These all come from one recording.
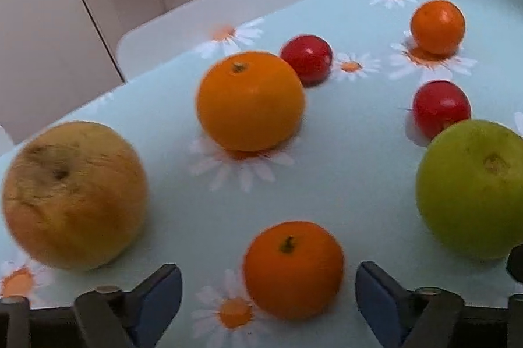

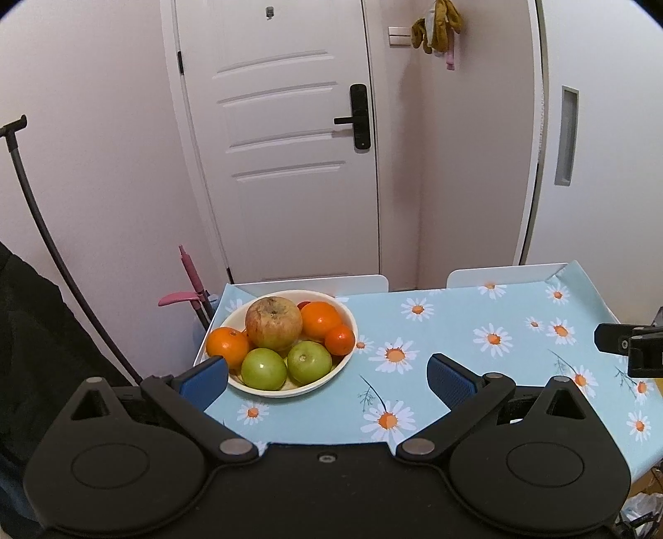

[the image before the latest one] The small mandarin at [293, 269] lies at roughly 0.15 metres from the camera.
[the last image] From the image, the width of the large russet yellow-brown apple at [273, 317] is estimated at 0.07 metres.
